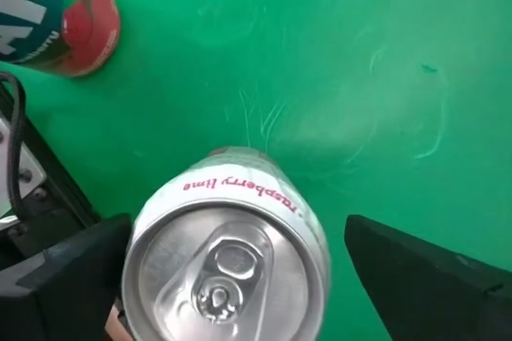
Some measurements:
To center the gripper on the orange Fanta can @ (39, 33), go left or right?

Left.

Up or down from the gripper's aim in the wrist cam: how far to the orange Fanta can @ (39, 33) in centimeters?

Up 6.7 centimeters.

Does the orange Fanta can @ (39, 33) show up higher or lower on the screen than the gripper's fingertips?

Higher.

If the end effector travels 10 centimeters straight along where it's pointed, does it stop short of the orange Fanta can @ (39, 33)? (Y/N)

N.

